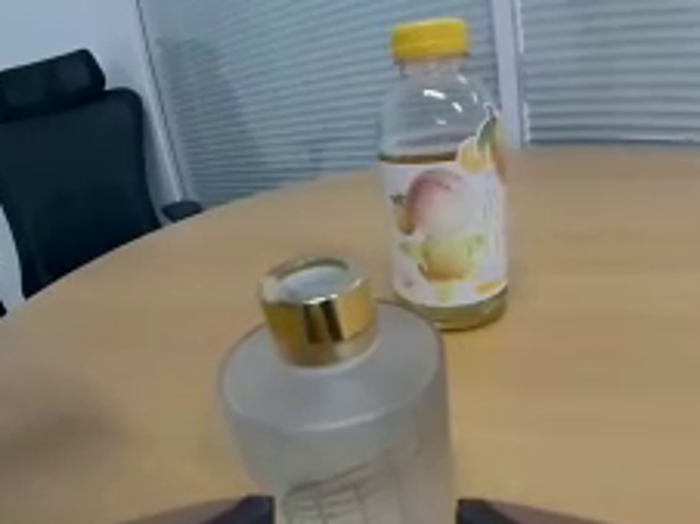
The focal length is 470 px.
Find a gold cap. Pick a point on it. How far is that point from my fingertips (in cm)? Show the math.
Where the fingertips would meet: at (330, 482), depth ~ 10.7 cm
Gold cap: at (314, 305), depth ~ 11.2 cm
Ahead = object depth - fingertip depth = 11.2 - 10.7 = 0.5 cm
Right of the fingertips ~ -0.4 cm
Down from the fingertips ~ -4.3 cm
Total distance = sqrt(ahead**2 + right**2 + down**2) = sqrt(0.5**2 + (-0.4)**2 + (-4.3)**2) = 4.3 cm
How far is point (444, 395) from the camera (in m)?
0.127
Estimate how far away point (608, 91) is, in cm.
69.6
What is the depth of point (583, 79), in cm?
71.2
